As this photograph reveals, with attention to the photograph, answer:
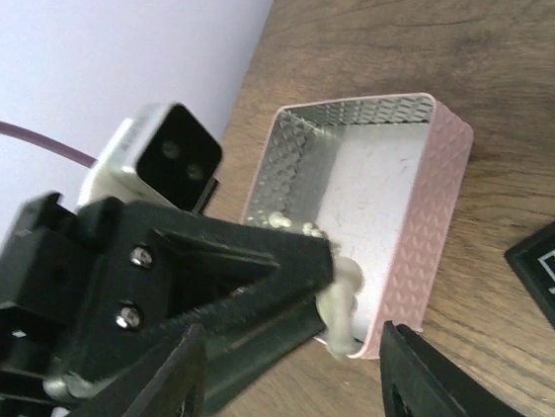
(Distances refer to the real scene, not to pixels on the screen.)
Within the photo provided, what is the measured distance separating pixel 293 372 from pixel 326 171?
180mm

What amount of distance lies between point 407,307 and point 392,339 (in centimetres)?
17.0

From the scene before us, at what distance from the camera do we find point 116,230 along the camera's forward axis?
136 mm

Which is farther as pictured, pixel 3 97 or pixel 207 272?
pixel 3 97

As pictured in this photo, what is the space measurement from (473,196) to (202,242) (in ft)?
0.634

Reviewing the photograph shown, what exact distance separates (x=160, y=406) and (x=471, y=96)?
0.279 meters

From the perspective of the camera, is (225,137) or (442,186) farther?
(225,137)

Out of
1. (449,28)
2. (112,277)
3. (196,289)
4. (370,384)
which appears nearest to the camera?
(112,277)

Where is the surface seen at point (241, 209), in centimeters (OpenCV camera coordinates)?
(-4.3, 0.2, 46.2)

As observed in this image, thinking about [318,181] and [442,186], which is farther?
[318,181]

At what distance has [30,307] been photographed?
0.112 m

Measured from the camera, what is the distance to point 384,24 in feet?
1.160

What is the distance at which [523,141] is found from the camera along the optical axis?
0.231 metres

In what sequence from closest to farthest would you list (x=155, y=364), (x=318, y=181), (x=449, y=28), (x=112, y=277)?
(x=155, y=364) → (x=112, y=277) → (x=449, y=28) → (x=318, y=181)

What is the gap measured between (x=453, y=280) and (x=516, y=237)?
4.6cm

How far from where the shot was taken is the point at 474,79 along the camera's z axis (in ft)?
0.879

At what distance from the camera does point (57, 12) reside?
471 millimetres

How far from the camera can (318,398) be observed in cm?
30.2

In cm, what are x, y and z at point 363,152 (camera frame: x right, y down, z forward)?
(7.4, -4.8, 32.9)

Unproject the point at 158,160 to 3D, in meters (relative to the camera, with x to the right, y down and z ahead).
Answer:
(-0.053, -0.021, 0.171)

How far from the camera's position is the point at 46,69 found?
18.84 inches

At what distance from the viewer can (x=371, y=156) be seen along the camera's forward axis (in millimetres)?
321

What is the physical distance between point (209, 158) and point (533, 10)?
0.234 metres
